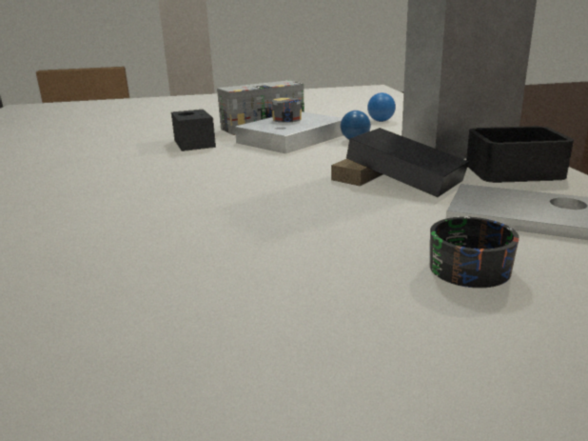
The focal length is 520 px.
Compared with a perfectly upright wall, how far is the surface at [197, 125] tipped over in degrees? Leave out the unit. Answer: 0
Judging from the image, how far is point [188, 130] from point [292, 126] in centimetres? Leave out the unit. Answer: 13
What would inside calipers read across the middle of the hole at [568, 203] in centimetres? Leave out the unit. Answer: 3
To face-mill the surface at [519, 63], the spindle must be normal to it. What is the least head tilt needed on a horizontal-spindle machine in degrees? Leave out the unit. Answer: 0
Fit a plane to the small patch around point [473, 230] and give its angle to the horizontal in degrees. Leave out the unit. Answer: 87
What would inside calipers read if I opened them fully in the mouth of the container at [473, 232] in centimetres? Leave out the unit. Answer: 5
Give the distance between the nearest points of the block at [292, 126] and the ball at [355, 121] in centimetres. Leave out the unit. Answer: 1
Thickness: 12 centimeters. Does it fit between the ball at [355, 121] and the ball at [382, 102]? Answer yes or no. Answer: No.
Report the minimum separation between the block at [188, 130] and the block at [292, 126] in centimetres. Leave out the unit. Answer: 3
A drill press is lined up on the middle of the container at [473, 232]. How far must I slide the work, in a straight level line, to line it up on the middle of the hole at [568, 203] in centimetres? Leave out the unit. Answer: 14
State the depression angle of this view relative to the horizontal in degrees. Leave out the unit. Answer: 22
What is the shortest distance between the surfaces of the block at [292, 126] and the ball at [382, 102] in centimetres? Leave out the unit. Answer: 8
